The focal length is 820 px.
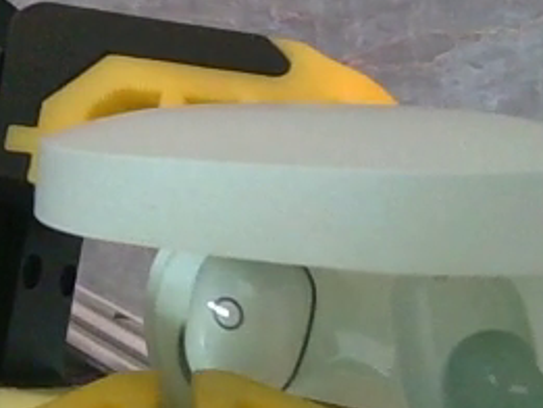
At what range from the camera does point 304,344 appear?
105mm

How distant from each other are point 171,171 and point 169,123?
0.046ft

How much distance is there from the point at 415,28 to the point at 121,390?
37.3cm

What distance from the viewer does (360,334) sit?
10.5 cm

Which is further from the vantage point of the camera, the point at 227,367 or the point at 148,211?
the point at 227,367

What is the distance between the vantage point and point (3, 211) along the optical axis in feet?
0.458

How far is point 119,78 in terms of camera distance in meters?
0.109

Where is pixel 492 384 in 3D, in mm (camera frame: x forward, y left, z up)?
(102, -25, -21)

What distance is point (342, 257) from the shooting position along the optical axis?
0.217 feet

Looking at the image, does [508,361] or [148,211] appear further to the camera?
[508,361]

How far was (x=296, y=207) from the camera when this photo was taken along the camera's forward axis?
67mm

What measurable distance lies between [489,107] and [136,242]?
35.8 centimetres

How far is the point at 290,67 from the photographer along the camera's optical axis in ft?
0.377

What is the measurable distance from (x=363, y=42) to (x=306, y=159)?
1.276ft

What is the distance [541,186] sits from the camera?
66 mm

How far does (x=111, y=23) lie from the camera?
4.33 inches

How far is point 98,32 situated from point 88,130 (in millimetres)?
30

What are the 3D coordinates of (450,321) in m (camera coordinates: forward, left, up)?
(0.103, -0.021, -0.014)

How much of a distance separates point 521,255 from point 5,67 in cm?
7.3

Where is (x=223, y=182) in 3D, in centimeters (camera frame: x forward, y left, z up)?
(6.8, 0.4, 0.2)

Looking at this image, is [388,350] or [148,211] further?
[388,350]
